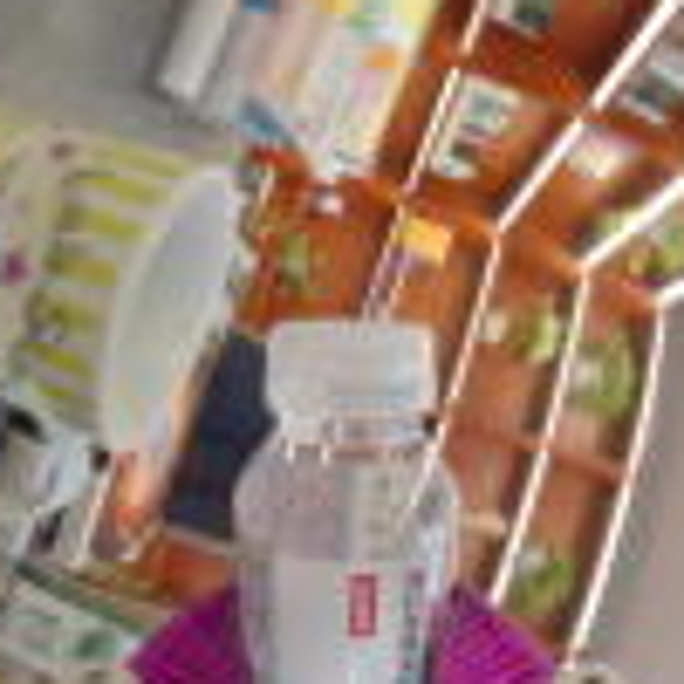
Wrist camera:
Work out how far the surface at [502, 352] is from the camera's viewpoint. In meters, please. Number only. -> 2.43
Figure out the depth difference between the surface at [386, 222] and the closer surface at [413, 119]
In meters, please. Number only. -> 0.34
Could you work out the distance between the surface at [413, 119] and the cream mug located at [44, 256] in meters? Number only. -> 2.30
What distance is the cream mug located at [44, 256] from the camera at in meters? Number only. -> 0.11
